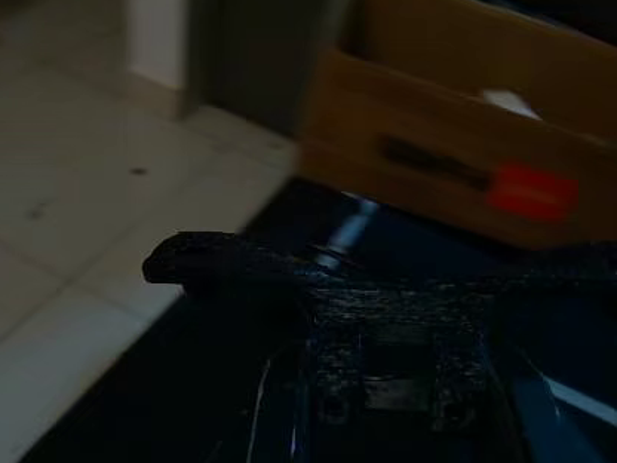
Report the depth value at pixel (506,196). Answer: 67.4 centimeters
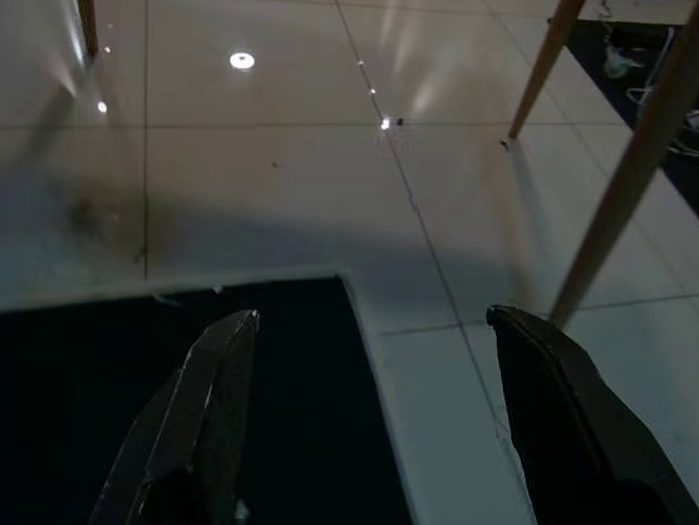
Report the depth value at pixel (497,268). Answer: 100.8 centimeters
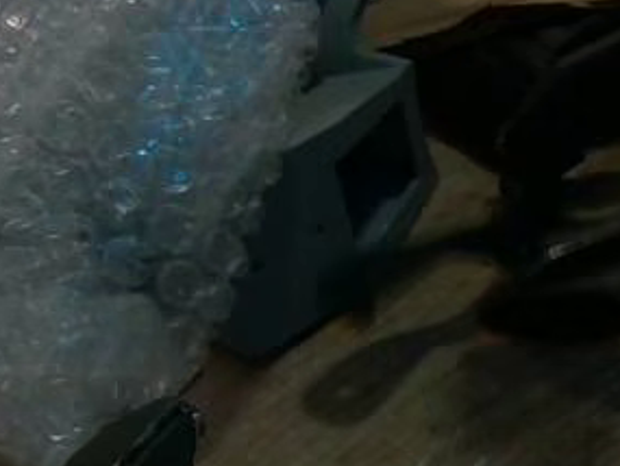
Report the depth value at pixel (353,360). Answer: 21.8 centimeters
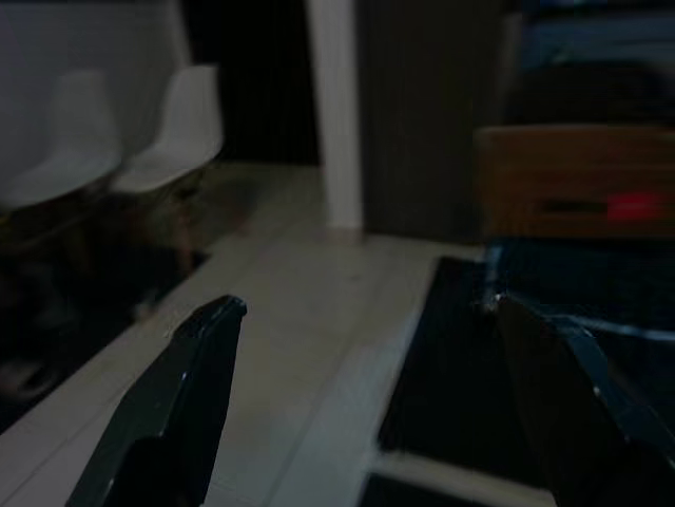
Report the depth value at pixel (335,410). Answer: 100.4 centimeters
